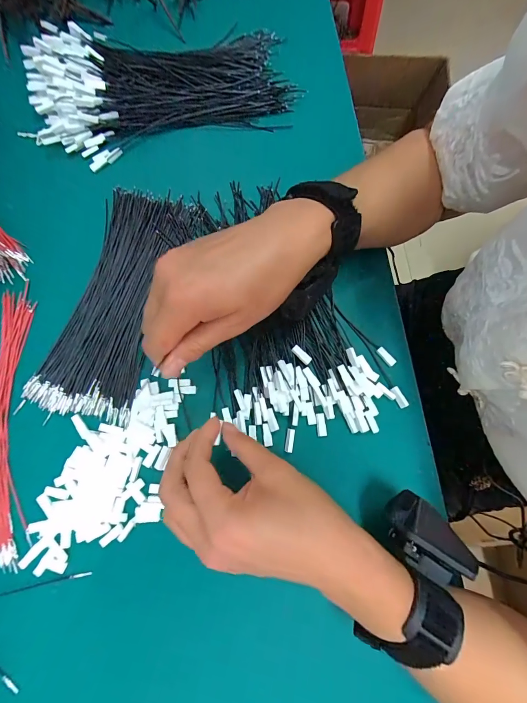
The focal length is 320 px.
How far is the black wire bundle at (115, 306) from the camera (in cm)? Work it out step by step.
Opposite edges: (167, 197), (72, 414)
Real size ~ 22.5 cm
Size in the image = sqrt((167 - 72)**2 + (414 - 197)**2) = 237 px
Distance from the camera = focal length * real size / size in the image = 320 * 22.5 / 237 = 30.4 cm
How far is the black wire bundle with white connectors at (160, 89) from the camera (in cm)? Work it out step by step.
Opposite edges: (27, 80), (302, 95)
Real size ~ 29.8 cm
Size in the image = sqrt((302 - 27)**2 + (95 - 80)**2) = 275 px
Distance from the camera = focal length * real size / size in the image = 320 * 29.8 / 275 = 34.7 cm
